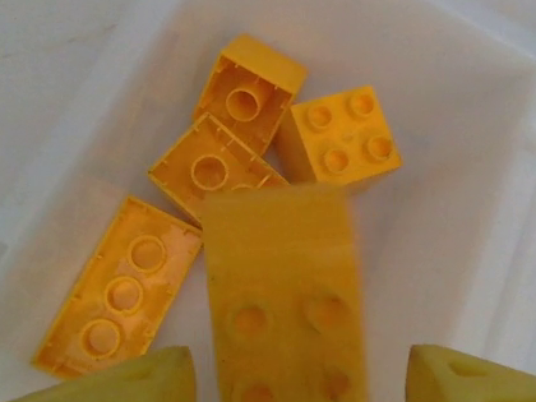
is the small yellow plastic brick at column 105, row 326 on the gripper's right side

no

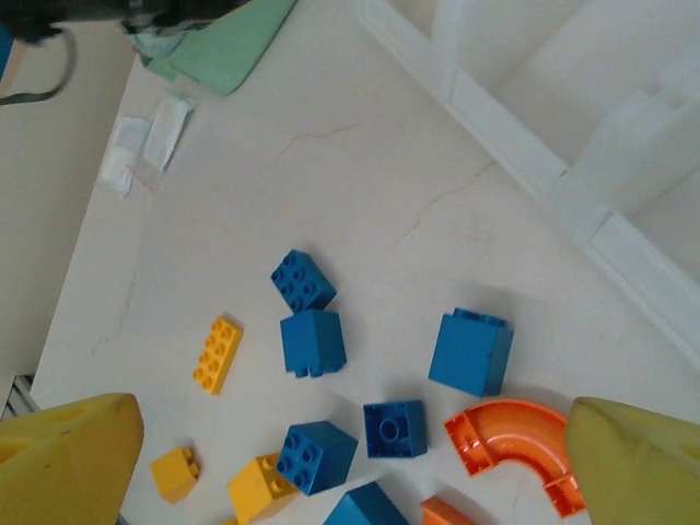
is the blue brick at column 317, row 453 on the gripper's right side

no

